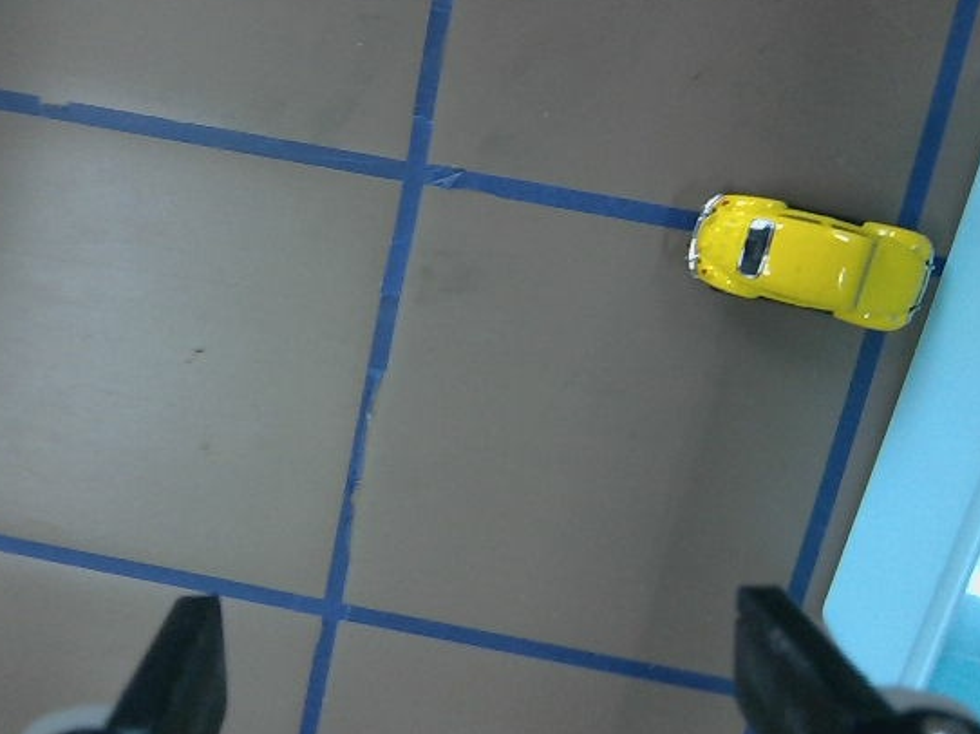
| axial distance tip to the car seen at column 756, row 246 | 9 inches |
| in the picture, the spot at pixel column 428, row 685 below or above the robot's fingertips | below |
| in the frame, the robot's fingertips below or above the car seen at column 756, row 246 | below |
